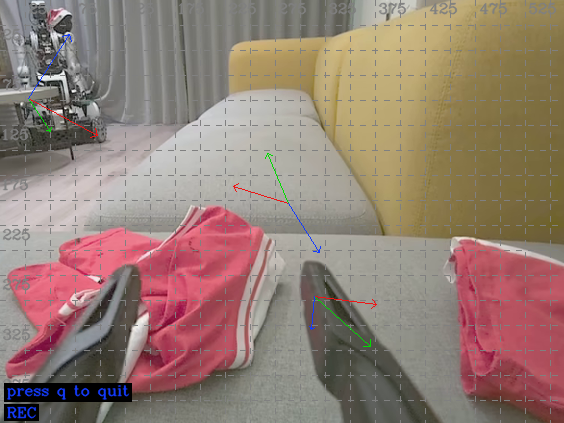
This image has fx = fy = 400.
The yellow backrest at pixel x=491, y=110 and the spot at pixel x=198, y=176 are 497mm apart.
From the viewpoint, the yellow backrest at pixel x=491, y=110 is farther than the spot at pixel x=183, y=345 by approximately 350mm.
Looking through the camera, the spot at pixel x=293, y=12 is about 3555mm away.
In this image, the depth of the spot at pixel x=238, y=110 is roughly 1817mm.
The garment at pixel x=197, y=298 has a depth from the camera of 271mm.
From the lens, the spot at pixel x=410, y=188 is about 682mm away.
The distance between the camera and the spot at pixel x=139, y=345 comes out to 256mm.
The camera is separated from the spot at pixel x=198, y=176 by 810mm.
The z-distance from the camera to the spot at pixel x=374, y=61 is 1005mm.
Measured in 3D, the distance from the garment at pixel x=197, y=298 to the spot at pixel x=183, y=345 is 34mm.
